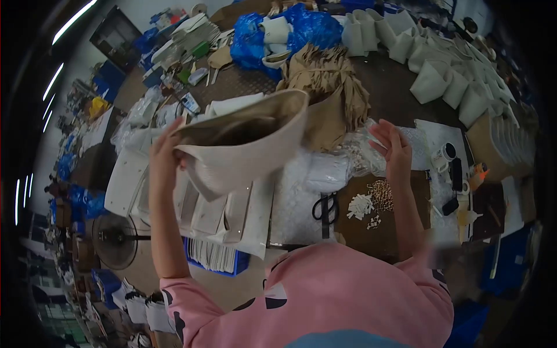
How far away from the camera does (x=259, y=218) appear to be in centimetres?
72.5

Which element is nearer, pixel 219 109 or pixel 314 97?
pixel 314 97

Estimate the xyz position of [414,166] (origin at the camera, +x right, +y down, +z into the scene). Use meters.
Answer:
(0.654, -0.063, 0.645)

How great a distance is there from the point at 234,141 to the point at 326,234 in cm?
48.8

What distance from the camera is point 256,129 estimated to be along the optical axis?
1.406 ft

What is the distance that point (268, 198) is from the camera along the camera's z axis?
74.4 cm

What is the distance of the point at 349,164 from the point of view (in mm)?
675

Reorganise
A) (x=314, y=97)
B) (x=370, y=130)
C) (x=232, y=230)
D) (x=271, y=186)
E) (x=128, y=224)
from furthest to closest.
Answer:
1. (x=128, y=224)
2. (x=271, y=186)
3. (x=232, y=230)
4. (x=314, y=97)
5. (x=370, y=130)

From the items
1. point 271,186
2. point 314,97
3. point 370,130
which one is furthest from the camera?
point 271,186

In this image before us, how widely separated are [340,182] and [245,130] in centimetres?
42.0

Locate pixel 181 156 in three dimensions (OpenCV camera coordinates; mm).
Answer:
(-164, -42, 285)

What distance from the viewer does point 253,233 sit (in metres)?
0.713

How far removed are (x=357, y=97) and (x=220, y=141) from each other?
20.08 inches

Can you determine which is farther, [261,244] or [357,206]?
[261,244]

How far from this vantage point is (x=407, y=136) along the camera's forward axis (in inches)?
26.17

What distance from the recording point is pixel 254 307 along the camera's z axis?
0.237 m

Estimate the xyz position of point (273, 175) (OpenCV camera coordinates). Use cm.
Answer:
(-0.3, -1.9, 76.1)

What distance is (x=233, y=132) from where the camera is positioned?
40.0 cm

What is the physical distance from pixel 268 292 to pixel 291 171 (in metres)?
0.551

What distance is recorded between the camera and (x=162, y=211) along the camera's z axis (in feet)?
0.889

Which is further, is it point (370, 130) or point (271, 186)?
point (271, 186)

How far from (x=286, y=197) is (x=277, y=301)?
511mm

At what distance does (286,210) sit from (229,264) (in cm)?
81.5
